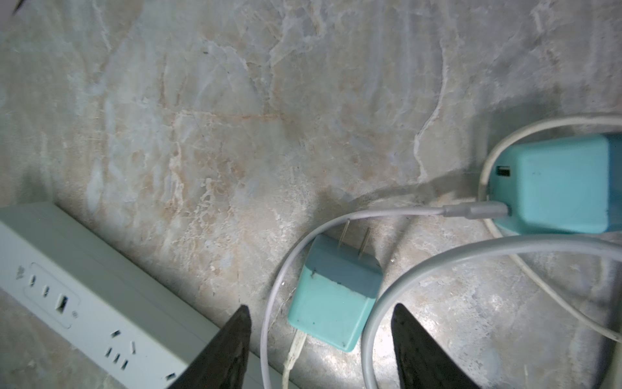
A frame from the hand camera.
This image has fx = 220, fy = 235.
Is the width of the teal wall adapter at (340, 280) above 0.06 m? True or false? false
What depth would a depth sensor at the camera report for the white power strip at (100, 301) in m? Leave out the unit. 0.14
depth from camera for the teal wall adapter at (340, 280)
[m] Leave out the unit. 0.12
